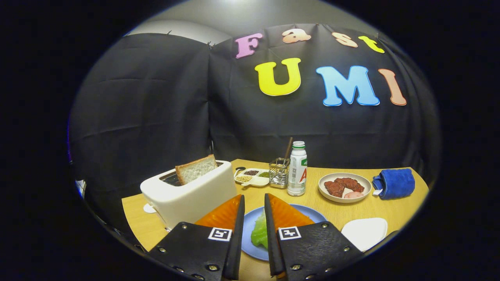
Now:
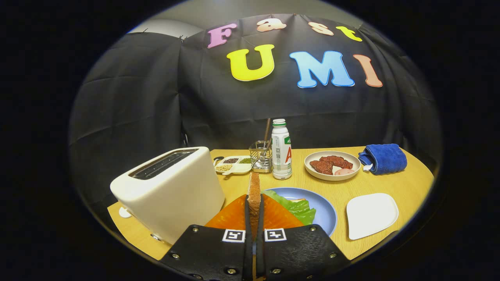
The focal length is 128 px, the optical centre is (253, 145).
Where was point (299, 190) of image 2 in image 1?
[307, 208]
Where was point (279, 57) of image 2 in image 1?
[305, 72]
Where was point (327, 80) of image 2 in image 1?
[353, 99]
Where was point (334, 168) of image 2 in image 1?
[346, 190]
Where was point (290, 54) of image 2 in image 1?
[317, 69]
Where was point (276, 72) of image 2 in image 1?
[303, 87]
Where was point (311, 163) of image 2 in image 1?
[326, 183]
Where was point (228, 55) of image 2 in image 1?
[256, 67]
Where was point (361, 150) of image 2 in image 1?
[376, 173]
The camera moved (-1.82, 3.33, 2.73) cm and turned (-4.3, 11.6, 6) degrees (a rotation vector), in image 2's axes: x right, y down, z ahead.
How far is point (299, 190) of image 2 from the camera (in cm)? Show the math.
Same point in image 1: (307, 208)
Lens distortion: too large to triangulate
Estimated depth ≈ 27.6 cm
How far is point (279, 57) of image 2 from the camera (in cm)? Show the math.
Same point in image 1: (305, 72)
Lens distortion: too large to triangulate
Estimated depth ≈ 58.2 cm
